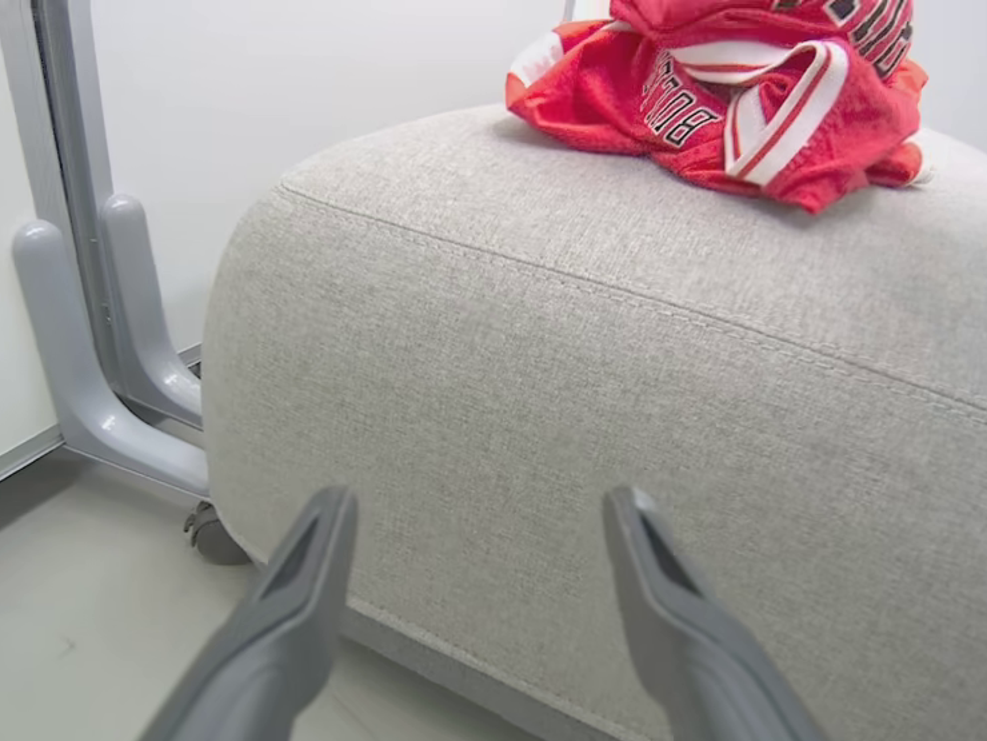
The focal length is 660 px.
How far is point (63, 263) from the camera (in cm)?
48.1
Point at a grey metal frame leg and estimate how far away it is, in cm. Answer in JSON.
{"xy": [76, 333], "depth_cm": 51.4}
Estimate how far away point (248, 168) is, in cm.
63.9
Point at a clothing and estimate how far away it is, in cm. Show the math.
Position in the image: (715, 92)
Edge pixels: (506, 107), (918, 107)
Apparent span = 918 - 506 = 412 px
True span ≈ 19.2 cm
Depth = focal length * true span / apparent span = 660 * 19.2 / 412 = 30.8 cm
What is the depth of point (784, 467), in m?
0.24
